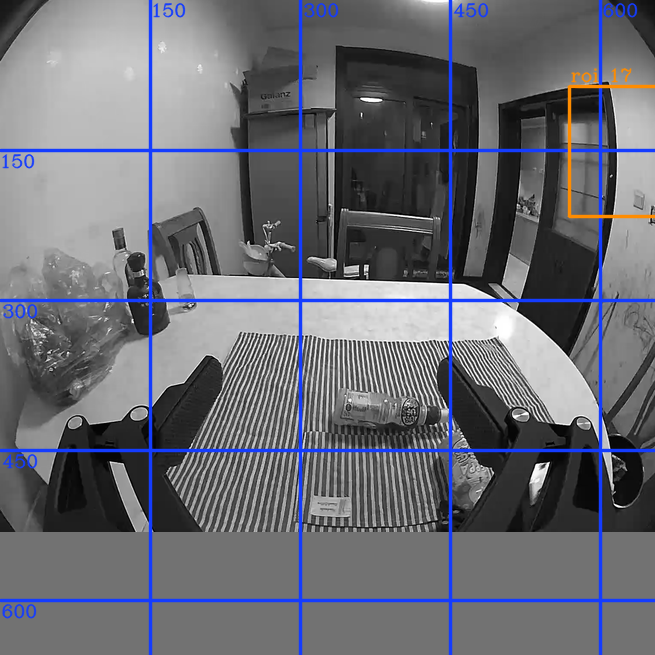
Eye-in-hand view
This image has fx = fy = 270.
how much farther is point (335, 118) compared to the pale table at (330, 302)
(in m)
1.579m
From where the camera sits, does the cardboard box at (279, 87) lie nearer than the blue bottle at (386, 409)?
Nope
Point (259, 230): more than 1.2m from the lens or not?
Yep
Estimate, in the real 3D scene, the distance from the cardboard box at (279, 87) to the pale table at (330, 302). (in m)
1.704m
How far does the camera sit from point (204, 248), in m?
1.272m
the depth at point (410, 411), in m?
0.311m
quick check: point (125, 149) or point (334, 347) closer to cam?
Point (334, 347)
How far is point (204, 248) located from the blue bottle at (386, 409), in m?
1.229m
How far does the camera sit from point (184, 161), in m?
1.100m
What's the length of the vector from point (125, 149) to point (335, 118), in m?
2.061m
